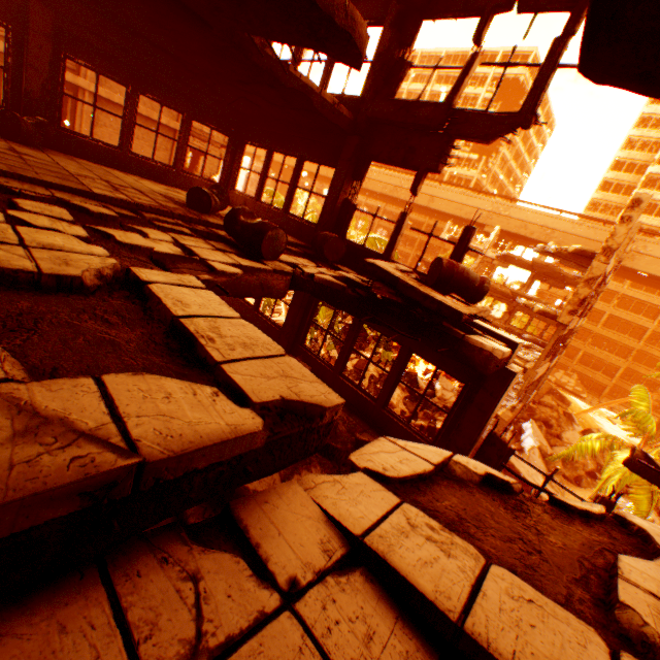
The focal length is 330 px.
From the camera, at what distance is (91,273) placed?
2285 millimetres

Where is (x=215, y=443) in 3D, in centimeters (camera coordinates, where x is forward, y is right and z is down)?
(128, -44, 44)

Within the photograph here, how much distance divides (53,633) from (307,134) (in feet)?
31.0

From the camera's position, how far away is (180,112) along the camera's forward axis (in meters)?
9.08

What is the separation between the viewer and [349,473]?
2.36 m

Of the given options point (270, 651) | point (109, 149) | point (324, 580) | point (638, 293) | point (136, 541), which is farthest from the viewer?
point (638, 293)

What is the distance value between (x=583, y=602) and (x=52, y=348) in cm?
309

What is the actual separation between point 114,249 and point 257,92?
559 centimetres

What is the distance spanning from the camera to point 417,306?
4.96 meters

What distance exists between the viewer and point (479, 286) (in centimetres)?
548

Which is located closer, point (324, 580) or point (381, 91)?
point (324, 580)

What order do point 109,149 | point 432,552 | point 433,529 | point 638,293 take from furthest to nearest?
point 638,293 → point 109,149 → point 433,529 → point 432,552

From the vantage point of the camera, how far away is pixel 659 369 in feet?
175

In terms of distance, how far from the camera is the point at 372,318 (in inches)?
201

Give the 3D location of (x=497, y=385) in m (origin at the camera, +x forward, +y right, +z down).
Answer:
(5.62, 2.86, 0.94)

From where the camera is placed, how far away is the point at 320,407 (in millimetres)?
1773

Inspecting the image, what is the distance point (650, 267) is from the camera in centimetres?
3069

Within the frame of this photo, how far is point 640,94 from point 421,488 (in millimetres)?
3018

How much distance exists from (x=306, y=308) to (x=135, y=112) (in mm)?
6573

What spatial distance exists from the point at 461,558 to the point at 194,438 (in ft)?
5.28

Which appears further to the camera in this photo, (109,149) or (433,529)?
(109,149)

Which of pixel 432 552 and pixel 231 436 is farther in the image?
pixel 432 552

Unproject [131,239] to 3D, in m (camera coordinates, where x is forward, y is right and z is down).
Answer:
(3.45, -2.07, -0.94)
